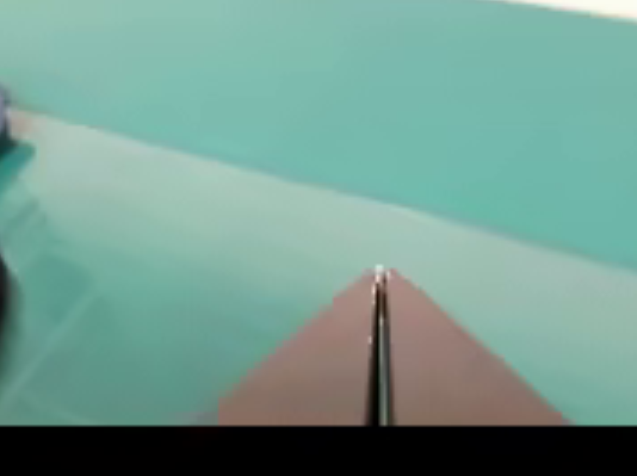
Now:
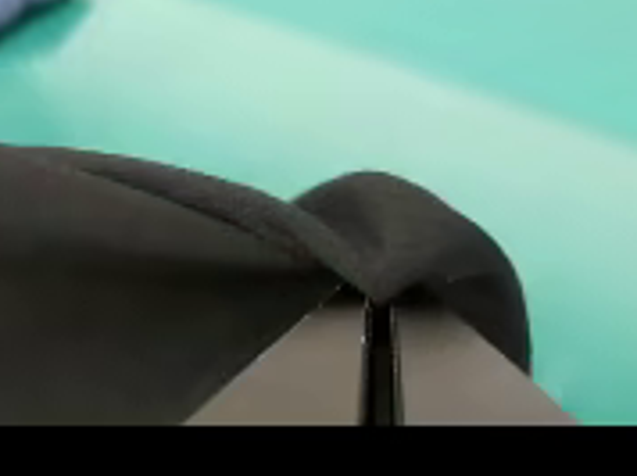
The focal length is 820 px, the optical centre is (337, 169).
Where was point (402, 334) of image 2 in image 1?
on the gripper
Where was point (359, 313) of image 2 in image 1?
on the gripper
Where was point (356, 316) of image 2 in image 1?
on the gripper
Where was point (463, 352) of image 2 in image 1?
on the gripper
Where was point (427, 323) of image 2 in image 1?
on the gripper
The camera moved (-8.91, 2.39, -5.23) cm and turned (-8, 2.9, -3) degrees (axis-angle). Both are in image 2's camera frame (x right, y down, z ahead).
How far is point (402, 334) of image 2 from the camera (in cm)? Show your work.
In image 1: it moves with the camera, so can't triangulate
Estimated depth ≈ 13.7 cm
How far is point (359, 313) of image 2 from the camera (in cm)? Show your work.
In image 1: it moves with the camera, so can't triangulate
Estimated depth ≈ 14.2 cm
